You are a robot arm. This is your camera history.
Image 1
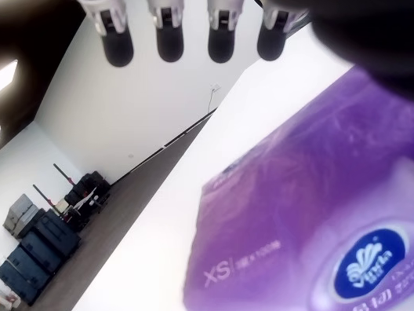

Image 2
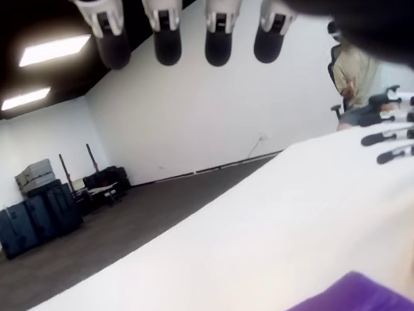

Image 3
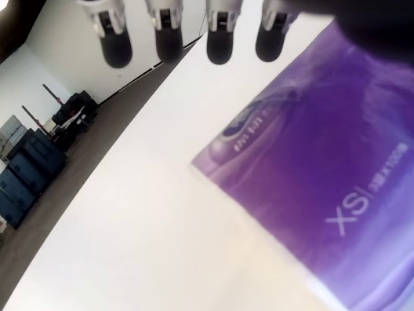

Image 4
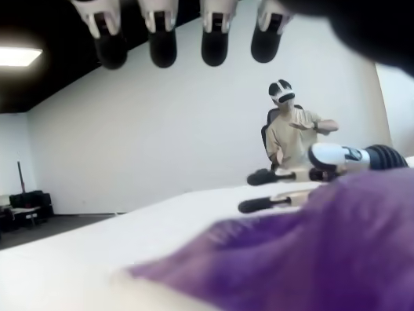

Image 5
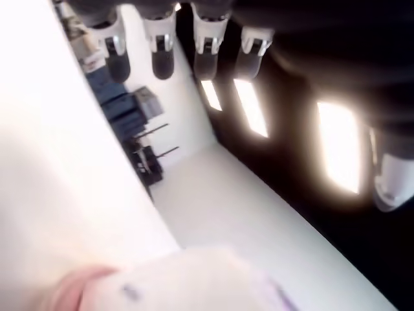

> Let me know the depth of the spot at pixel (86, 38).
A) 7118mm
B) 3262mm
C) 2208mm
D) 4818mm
D) 4818mm
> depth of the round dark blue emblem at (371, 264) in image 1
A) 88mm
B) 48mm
A) 88mm
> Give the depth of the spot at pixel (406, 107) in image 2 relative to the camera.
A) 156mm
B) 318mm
B) 318mm
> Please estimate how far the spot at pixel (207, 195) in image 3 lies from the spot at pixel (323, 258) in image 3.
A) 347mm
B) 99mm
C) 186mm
C) 186mm
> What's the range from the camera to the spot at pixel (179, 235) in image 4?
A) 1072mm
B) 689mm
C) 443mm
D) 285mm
C) 443mm
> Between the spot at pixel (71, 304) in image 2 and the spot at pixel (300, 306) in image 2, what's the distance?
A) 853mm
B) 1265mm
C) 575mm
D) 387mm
D) 387mm
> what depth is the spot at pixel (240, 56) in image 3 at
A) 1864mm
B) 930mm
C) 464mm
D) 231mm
C) 464mm
